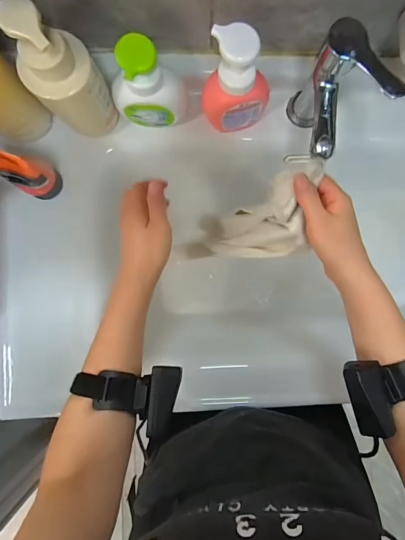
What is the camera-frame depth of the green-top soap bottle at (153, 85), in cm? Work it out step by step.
Opposite edges: (143, 34), (143, 126)
Real size across the view ≈ 11.4 cm
Size in the image = 126 - 34 = 92 px
Focal length ≈ 340 px
Distance = focal length * real size / size in the image = 340 * 11.4 / 92 = 42.1 cm
